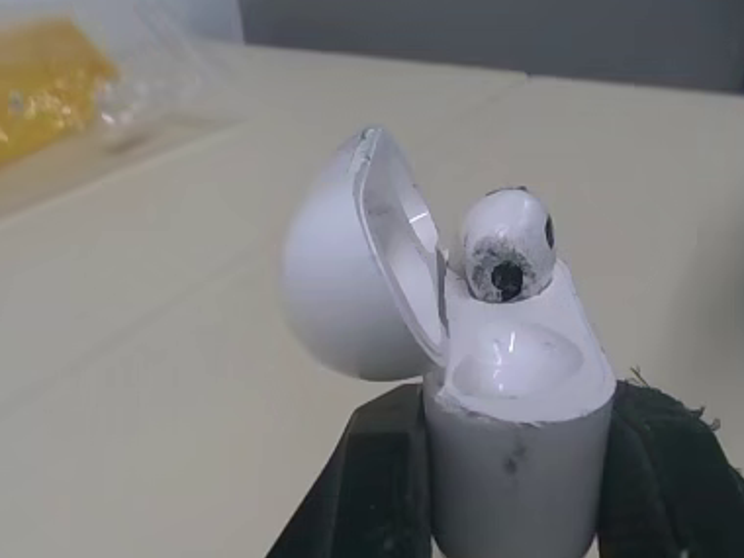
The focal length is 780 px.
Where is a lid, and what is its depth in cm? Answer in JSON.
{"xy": [361, 265], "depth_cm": 7.7}
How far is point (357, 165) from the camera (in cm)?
8.3
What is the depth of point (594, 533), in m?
0.09
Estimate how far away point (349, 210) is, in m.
0.08
